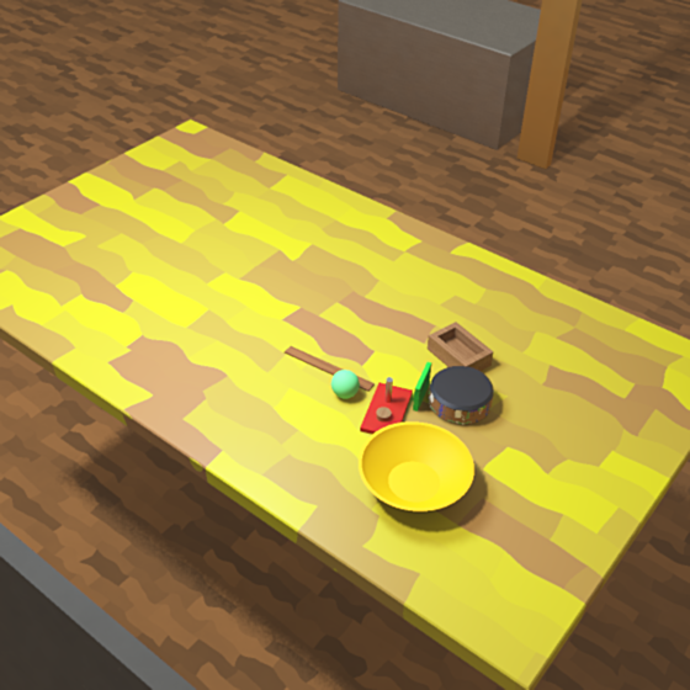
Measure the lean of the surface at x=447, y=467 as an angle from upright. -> 50°
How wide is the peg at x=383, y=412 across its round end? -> 1.9 cm
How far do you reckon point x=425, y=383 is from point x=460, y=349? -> 10.6 cm
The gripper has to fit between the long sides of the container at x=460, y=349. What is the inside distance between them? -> 3.5 cm
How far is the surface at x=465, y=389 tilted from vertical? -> 90°
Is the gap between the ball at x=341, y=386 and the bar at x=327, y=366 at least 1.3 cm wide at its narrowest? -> nope
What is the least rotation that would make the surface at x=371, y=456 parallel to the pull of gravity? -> 44°
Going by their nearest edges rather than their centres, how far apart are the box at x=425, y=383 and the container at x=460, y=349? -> 4.5 cm
